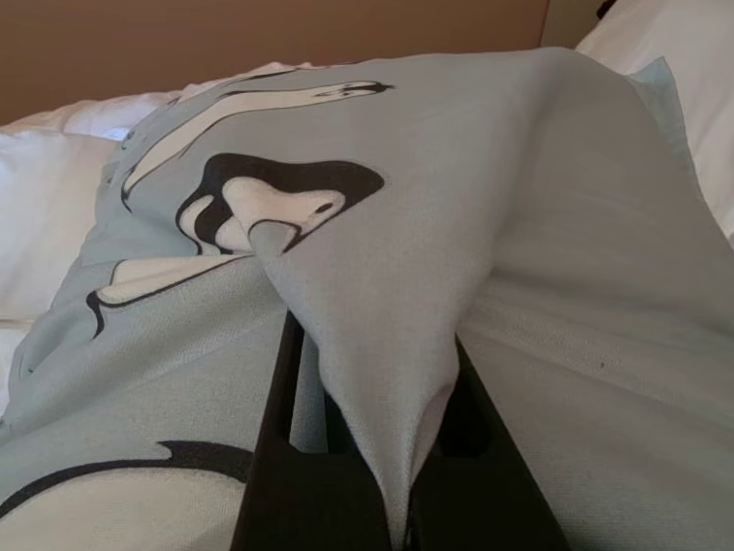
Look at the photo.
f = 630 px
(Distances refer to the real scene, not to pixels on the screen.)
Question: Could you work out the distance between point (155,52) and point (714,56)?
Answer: The distance is about 71 in.

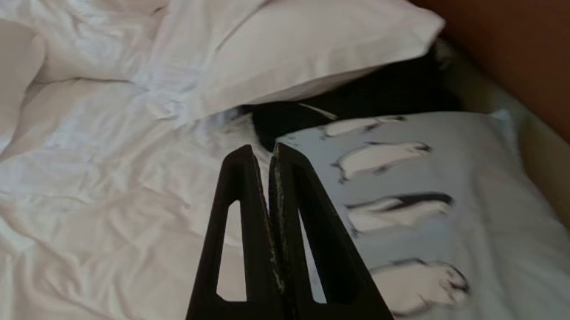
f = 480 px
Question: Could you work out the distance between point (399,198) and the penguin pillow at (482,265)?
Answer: The distance is about 5 in.

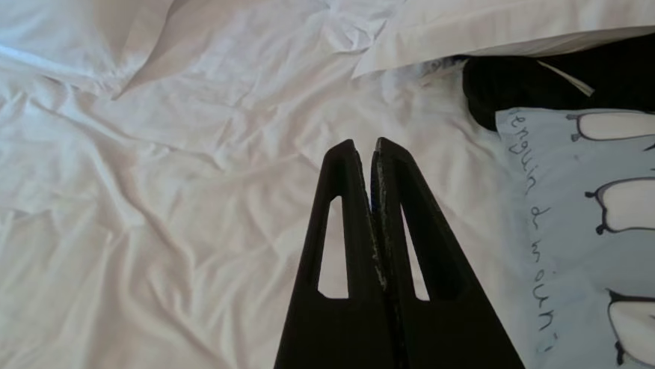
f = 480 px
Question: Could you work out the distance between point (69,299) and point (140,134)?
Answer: The distance is about 10 in.

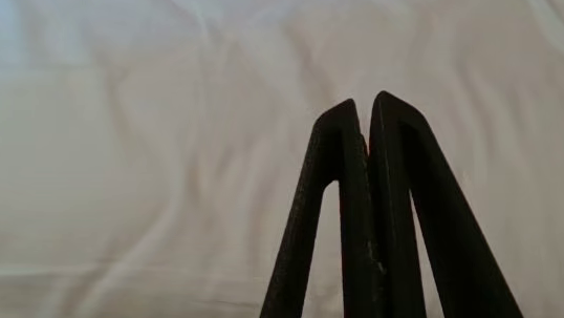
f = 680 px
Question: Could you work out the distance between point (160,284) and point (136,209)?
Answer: The distance is about 2 in.

